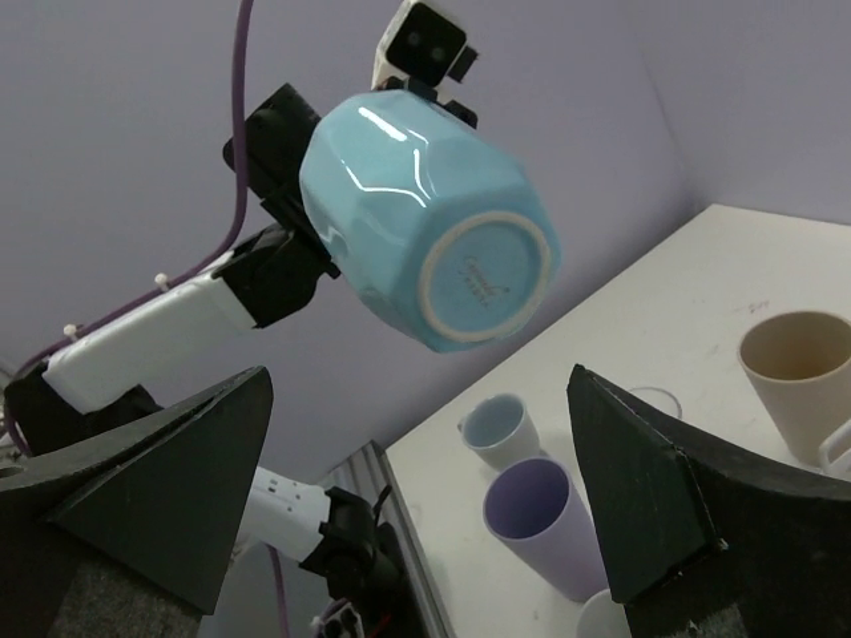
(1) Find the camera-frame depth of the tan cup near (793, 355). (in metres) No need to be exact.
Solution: Close to 0.48 metres.
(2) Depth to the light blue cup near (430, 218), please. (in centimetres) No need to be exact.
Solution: The camera is 15 centimetres from the light blue cup near (430, 218).
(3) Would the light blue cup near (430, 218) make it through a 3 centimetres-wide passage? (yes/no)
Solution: No
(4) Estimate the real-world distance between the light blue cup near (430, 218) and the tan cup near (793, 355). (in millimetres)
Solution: approx 467 millimetres
